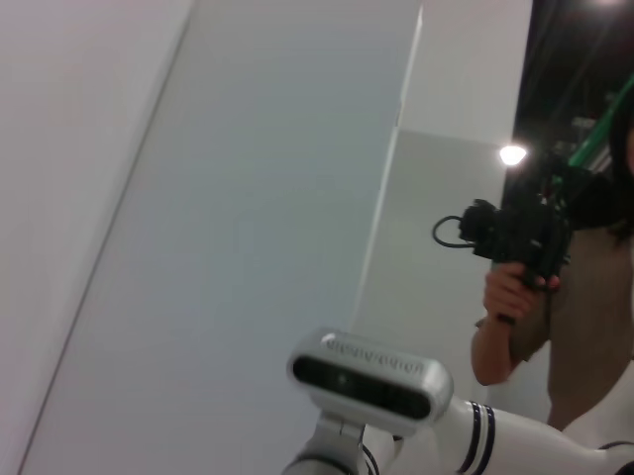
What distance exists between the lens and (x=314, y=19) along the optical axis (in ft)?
3.198

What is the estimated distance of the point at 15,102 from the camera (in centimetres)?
64.0

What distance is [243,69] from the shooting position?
0.950 metres

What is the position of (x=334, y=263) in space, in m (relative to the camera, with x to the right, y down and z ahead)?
(0.033, 0.033, 0.842)

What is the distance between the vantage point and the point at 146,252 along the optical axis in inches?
33.77

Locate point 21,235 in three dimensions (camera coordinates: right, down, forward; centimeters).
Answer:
(-32.9, -0.6, 69.3)

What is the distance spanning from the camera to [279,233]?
0.860 m

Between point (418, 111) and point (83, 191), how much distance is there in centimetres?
143.0

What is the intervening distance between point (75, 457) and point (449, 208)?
1.386 m

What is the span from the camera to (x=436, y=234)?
6.081ft

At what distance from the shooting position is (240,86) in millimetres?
940

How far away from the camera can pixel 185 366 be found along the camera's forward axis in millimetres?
805

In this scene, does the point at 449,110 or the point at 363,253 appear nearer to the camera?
the point at 363,253

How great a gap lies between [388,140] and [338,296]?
0.252 meters

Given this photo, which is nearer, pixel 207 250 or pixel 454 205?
pixel 207 250

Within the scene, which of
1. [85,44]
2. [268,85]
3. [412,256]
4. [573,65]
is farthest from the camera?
[573,65]

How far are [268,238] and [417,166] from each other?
1.179 m
